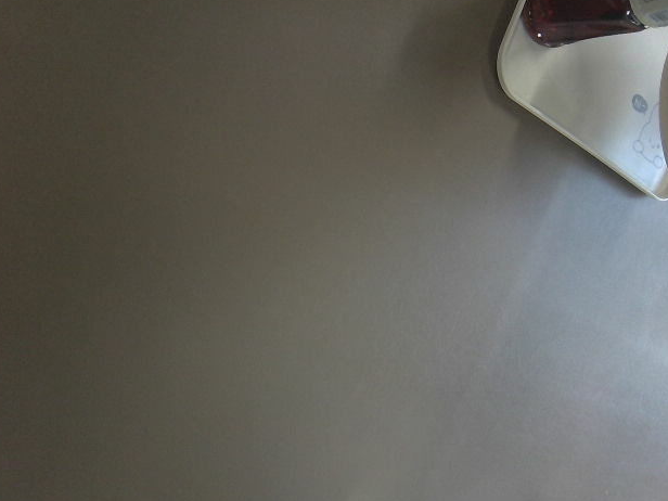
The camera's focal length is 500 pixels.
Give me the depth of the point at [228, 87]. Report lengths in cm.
About 35.1 cm from the camera.
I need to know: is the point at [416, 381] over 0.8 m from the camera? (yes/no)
No.
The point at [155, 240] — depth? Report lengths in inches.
13.7 in from the camera.
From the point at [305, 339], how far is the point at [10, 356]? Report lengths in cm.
20.7 cm or so.
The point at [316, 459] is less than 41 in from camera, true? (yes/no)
Yes.
